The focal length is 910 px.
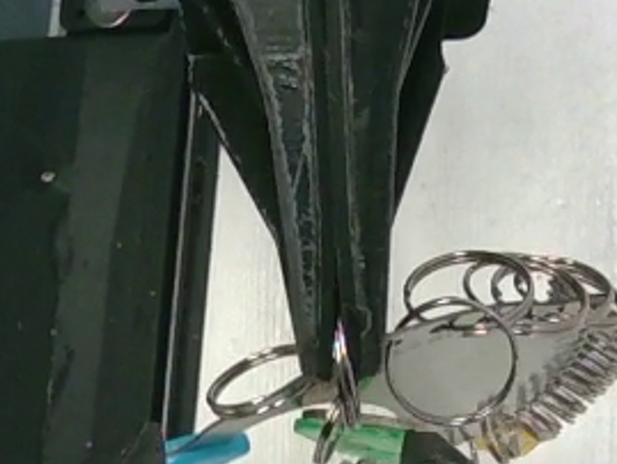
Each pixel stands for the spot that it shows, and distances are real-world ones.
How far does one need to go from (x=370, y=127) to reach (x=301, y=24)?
0.017 meters

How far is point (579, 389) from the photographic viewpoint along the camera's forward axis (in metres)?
0.178

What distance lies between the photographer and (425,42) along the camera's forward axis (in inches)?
7.20

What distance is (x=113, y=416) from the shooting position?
1.593 ft

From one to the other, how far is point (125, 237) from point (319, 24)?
0.393 metres

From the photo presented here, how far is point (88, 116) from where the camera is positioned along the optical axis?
53.2cm

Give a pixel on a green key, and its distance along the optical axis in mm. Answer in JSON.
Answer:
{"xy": [368, 446], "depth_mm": 162}

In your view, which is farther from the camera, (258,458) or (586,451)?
(258,458)

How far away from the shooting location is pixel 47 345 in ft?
1.656

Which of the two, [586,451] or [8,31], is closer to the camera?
[586,451]

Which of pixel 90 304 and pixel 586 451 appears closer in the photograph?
pixel 586 451

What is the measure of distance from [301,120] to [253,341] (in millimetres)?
353

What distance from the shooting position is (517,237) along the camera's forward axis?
0.452 metres

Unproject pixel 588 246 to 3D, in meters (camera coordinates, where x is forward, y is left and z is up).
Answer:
(0.441, -0.136, -0.008)

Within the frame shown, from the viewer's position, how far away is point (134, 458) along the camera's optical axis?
123 mm

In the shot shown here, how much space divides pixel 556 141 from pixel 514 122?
0.075ft

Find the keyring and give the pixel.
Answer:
[487,341]

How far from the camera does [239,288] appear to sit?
48.5 cm

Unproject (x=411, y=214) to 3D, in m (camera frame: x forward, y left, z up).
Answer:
(0.469, -0.053, 0.008)
